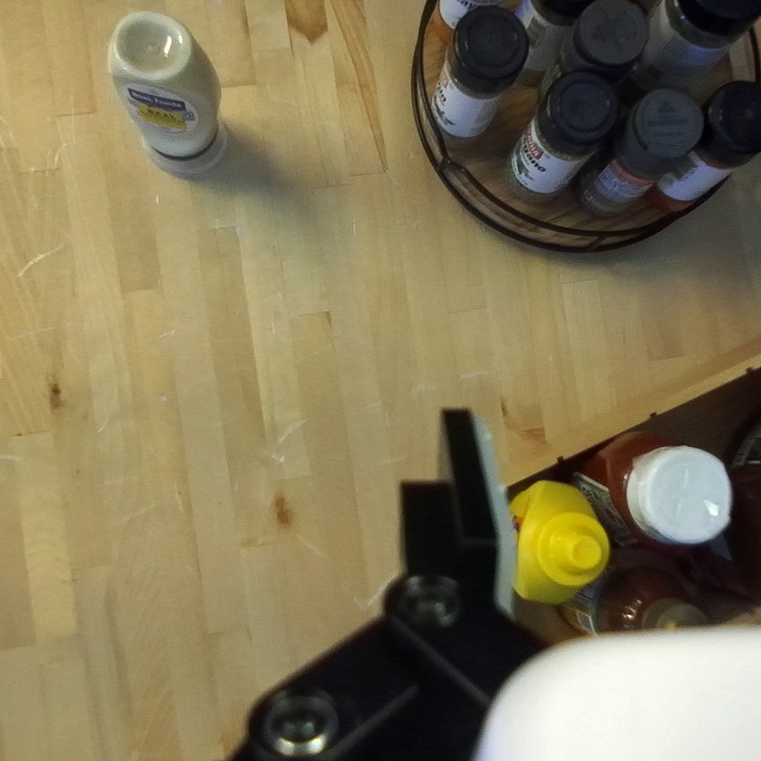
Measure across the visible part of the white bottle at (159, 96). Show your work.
Physical span ≈ 5.9 cm
Opposite edges: (129, 113), (214, 68)
Span in pixels = √((214 - 129)² + (113 - 68)²) = 96 px
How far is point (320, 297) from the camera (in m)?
0.606
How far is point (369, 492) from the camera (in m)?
0.601
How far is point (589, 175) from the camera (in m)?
0.566
